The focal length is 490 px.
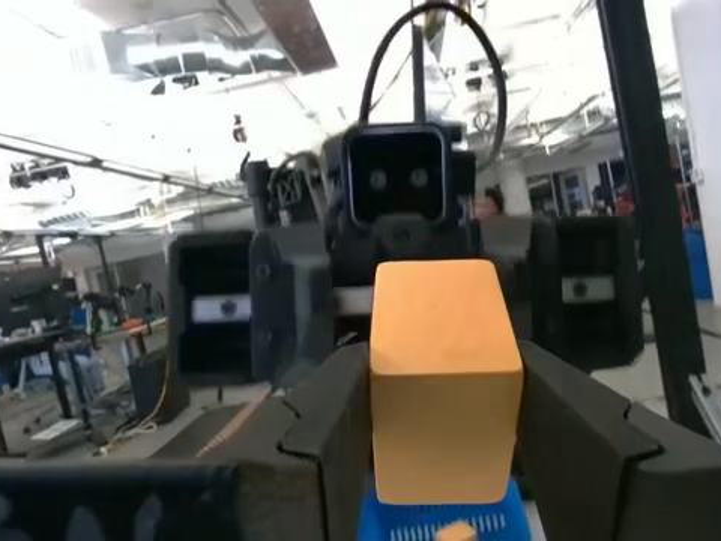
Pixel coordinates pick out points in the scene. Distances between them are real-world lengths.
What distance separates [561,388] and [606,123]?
5.360 m

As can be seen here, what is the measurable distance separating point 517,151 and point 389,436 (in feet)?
16.832

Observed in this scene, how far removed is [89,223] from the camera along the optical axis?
15.719 feet

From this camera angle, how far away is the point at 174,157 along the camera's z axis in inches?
186.89

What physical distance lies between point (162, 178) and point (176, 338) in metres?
5.134

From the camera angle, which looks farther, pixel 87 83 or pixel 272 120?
pixel 272 120

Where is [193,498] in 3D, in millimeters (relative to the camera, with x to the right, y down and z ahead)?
(-12, 16, 36)

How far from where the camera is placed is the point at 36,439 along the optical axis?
3.489m

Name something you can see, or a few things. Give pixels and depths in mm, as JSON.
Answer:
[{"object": "block", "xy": [446, 376], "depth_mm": 92}]

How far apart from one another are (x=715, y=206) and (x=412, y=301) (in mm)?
4166

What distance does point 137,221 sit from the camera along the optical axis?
4.880 metres

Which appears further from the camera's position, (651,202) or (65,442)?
(65,442)

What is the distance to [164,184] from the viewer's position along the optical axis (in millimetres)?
4910

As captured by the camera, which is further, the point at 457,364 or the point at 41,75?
the point at 41,75

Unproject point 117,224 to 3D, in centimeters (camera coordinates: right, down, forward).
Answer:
(-231.7, -43.9, 484.4)

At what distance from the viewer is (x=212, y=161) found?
4.807 m

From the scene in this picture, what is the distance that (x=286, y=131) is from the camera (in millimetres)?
4833

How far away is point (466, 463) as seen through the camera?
103mm
